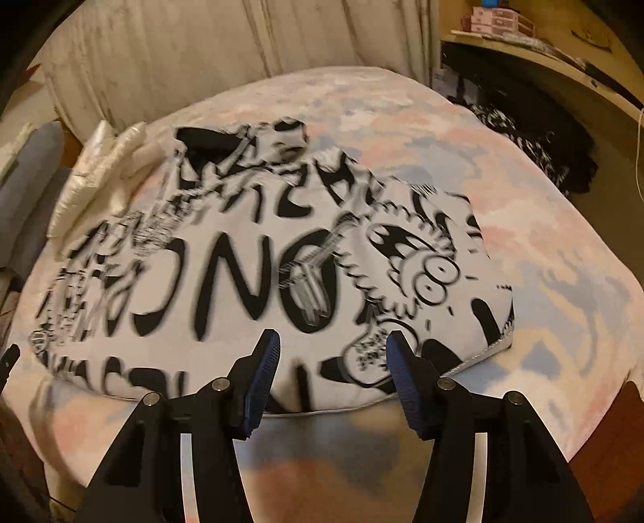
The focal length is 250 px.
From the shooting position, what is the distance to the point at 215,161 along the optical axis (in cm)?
41.0

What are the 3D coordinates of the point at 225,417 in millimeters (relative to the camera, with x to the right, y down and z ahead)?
(-32, 46, 66)

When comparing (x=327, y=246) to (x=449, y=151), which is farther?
(x=449, y=151)

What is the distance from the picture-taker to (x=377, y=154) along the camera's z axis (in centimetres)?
37.5

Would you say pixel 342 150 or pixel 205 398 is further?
pixel 342 150

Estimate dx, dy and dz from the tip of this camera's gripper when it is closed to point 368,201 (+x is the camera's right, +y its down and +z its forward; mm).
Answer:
(50, -129, 166)

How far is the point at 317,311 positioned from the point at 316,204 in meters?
0.149

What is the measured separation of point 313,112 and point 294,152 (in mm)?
214

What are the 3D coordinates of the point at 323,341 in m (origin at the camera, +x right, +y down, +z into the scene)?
(-0.003, 0.055, 0.205)

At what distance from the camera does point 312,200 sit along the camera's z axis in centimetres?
31.0

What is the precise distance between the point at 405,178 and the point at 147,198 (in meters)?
0.499

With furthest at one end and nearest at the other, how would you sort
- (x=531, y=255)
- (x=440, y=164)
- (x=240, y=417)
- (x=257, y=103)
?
(x=257, y=103) > (x=440, y=164) > (x=531, y=255) > (x=240, y=417)

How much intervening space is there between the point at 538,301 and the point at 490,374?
12.2cm

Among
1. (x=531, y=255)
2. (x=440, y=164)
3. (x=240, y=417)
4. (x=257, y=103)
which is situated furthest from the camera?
(x=257, y=103)

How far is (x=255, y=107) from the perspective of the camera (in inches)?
23.64

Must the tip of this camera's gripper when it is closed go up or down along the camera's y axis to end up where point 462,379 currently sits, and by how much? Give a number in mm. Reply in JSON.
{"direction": "down", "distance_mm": 53}

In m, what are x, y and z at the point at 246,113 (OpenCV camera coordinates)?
(-0.232, -0.468, 0.577)

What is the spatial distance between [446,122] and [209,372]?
0.620m

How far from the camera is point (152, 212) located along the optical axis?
36.3 cm

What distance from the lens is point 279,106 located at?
0.572 m

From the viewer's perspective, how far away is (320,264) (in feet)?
0.817

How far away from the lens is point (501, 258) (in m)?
0.253

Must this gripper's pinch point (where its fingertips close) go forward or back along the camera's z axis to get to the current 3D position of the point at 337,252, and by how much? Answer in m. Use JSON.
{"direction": "forward", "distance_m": 0.125}

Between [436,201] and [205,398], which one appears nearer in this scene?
[205,398]

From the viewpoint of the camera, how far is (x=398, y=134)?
0.413m

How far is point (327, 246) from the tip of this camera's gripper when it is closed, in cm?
14.9

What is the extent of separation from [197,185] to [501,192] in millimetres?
527
